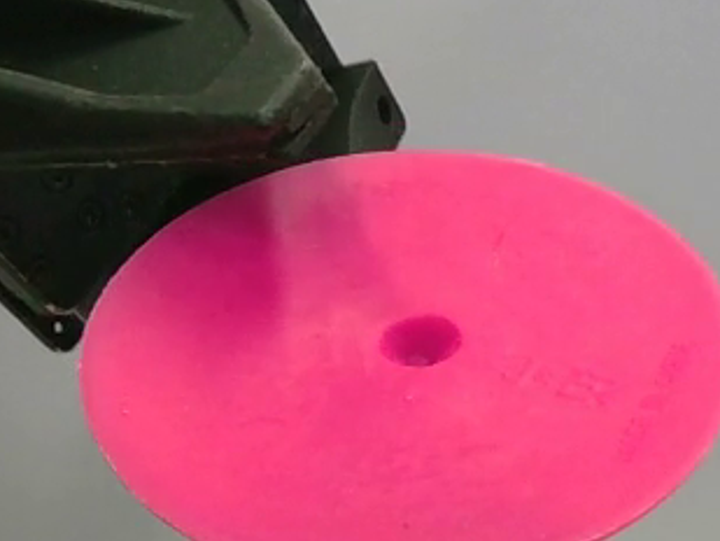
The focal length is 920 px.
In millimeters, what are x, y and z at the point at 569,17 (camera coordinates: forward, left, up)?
(618, -142, 171)

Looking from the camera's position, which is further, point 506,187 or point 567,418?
point 506,187

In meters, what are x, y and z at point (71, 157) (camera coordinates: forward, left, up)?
(0.132, 0.039, 0.015)

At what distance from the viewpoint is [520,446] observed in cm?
9.1

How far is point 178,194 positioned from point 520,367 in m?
0.108

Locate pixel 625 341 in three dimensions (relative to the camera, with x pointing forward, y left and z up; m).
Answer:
(0.101, -0.030, -0.008)

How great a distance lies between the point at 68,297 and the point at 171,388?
8.2 cm

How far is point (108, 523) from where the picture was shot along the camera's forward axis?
2.322 ft

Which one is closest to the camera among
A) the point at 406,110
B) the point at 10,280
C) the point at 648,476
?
the point at 648,476

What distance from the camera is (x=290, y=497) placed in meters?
0.089

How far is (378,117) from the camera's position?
9.03 inches

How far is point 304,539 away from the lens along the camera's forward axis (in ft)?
0.278

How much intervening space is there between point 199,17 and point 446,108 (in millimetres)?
503

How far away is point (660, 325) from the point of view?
103 millimetres

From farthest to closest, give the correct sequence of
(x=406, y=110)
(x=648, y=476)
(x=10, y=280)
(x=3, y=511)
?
(x=3, y=511) → (x=406, y=110) → (x=10, y=280) → (x=648, y=476)

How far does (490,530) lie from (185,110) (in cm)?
6.5

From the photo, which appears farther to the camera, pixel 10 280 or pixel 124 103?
pixel 10 280

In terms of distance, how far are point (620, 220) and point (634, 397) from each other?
32 millimetres

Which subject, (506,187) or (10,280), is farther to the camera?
(10,280)

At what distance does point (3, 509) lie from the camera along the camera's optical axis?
695 millimetres

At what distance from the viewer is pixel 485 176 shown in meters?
0.128

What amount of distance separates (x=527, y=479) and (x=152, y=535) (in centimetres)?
67.5

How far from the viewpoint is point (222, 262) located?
11.9 cm
